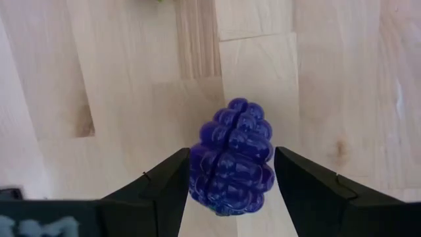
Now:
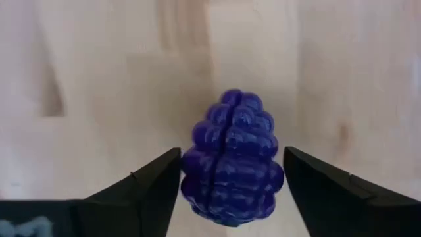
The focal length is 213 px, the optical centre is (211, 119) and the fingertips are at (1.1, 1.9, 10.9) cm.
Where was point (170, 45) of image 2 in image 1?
[188, 73]
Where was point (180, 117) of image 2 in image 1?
[195, 131]
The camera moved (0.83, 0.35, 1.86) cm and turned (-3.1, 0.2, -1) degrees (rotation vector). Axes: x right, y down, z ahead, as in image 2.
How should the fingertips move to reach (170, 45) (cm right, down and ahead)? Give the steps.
Same point in image 1: (188, 73)
Lens distortion: small
Without the rotation = (188, 73) rotated by (3.1, -0.2, 1) degrees = (188, 60)
Shift in x = 188 - 170 = 18 px
Pixels from centre = 188 - 211 = -23 px
Depth = (focal length × move right - pixels from centre × move ahead) / shift = (213 × 0.83 - (-23) × 1.86) / 18 = (176.79 - (-42.78)) / 18 = 219.57 / 18 = 12.2 cm
Right of the camera = (x - centre x) × depth / focal length = (170 - 211) × 12.2 / 213 = -2.3 cm
Down from the camera = (y - centre y) × depth / focal length = (45 - 119) × 12.2 / 213 = -4.2 cm
Offset = (right, down, depth) - fingertips = (-2.3, -4.2, 12.2) - (1.1, 1.9, 10.9) = (-3.4, -6.1, 1.3) cm
Between the fingers? no
